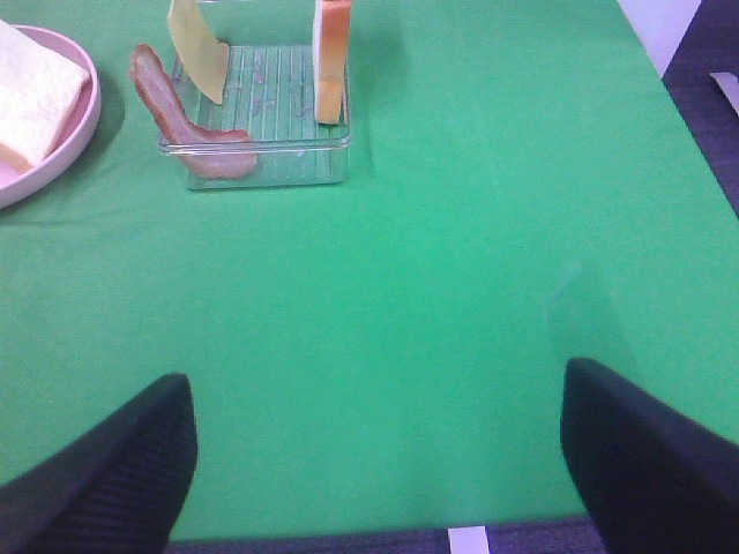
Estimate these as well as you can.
Is the bread slice seen at (331,20) or the cheese slice seen at (203,57) located farther from the gripper's fingertips?
(1) the bread slice
(2) the cheese slice
-> (2) the cheese slice
Should the gripper move right or left so that it ends up farther from the bacon strip?
(1) left
(2) right
-> (2) right
Should the gripper be moved down or up in the picture so that it moves toward the bacon strip?
(1) up
(2) down
-> (1) up
